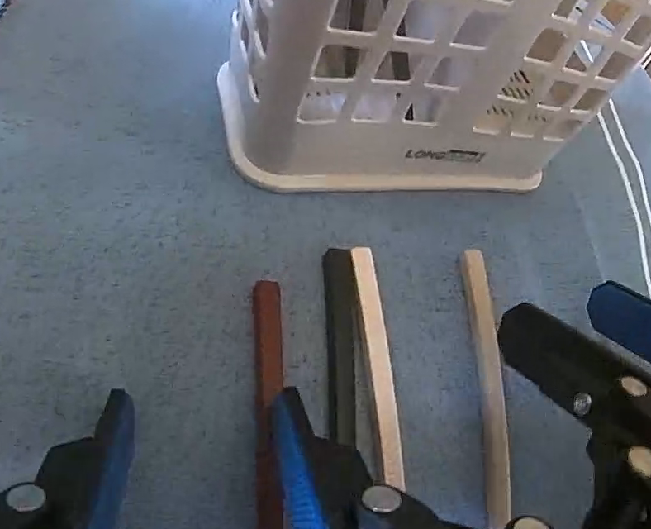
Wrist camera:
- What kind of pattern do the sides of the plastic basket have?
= The sides have a grid of roughly rectangular openings.
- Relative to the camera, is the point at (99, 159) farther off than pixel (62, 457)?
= yes
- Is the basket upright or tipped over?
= The basket is standing upright.
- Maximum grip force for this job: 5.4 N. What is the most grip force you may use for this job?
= The most grip force you may use is 5.4 N.
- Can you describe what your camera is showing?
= Several thin sticks, in reddish-brown, dark and pale wood tones, lie on a grey-blue surface in front of a light plastic basket, with black and blue gripper fingers along the lower edge.
